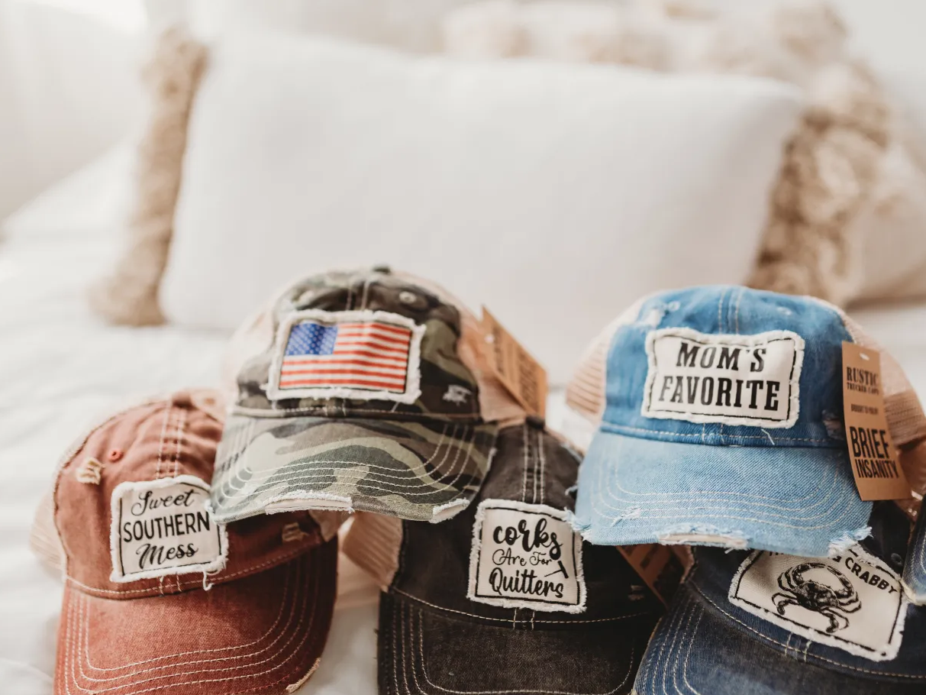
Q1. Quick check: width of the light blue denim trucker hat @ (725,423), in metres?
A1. 0.196 metres

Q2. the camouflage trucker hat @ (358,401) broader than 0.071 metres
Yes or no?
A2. yes

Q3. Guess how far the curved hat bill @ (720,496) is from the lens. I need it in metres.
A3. 0.609 metres

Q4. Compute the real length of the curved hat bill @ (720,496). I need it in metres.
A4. 0.165 metres

